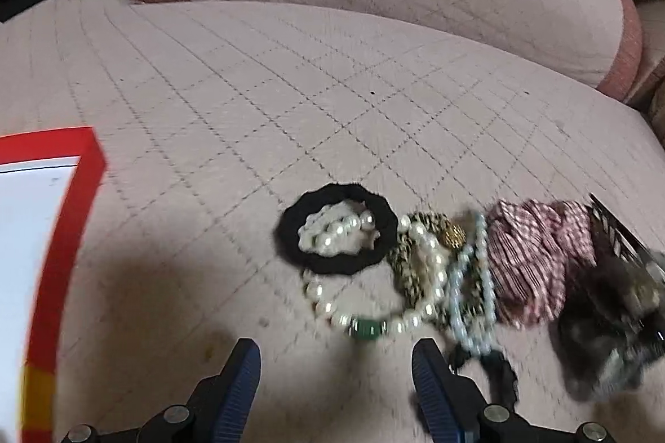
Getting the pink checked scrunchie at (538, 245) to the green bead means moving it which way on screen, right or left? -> left
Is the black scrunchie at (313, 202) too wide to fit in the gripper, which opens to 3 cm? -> yep
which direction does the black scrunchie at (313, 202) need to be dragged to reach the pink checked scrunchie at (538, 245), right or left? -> right
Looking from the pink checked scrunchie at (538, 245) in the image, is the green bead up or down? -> down
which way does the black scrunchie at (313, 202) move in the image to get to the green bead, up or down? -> down
